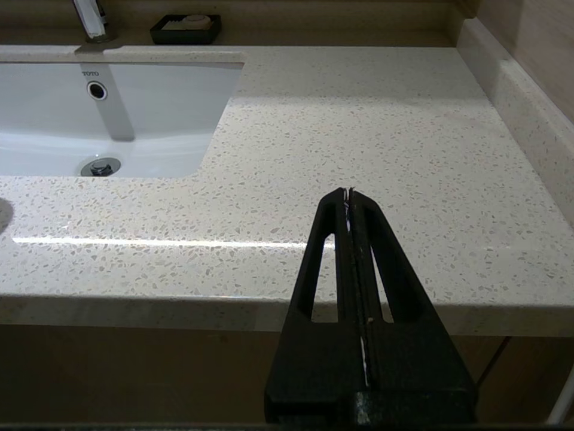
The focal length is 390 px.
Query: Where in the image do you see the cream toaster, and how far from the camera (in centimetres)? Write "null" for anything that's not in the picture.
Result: null
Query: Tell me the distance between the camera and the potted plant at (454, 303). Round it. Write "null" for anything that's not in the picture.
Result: null
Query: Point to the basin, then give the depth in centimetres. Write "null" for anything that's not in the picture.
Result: (54, 102), 57 centimetres
